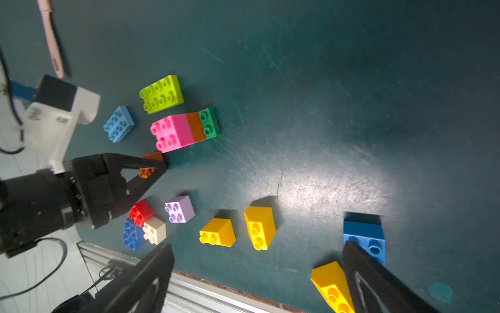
Sweeping the yellow brick located at (259, 218) farther from the pink brick located at (170, 129): fingers go on which side of the yellow brick located at (259, 218), right or left, in the camera view? Left.
Asked which side of the lilac brick located at (179, 210) the yellow brick located at (259, 218) is on, which answer would be the truth, left or right? Right.
If this photo were printed as a transparency, would the pink brick located at (170, 129) appear on the right or left when viewed face-up? Left.
If paint floods the photo upward from the bottom, does the pink brick located at (170, 129) stay clear of it longer than the yellow brick located at (259, 218)? Yes.
Going from the bottom of the image toward the top, which do you get to later: the pink brick located at (170, 129) or the yellow brick located at (259, 218)? The pink brick.
